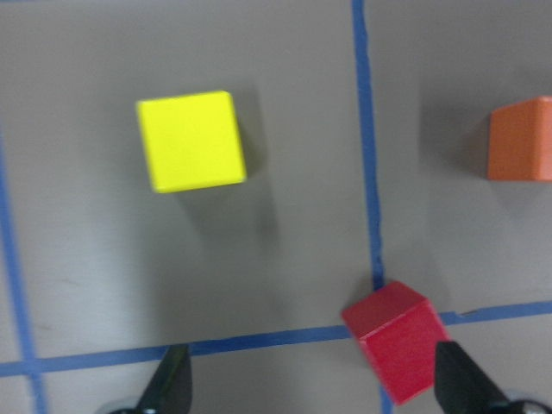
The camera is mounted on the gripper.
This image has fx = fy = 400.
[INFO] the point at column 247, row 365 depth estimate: 0.28 m
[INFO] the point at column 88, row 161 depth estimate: 0.26 m
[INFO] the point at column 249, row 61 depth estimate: 0.26 m
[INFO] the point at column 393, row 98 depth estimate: 0.27 m
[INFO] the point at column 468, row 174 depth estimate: 0.28 m
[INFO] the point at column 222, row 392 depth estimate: 0.28 m
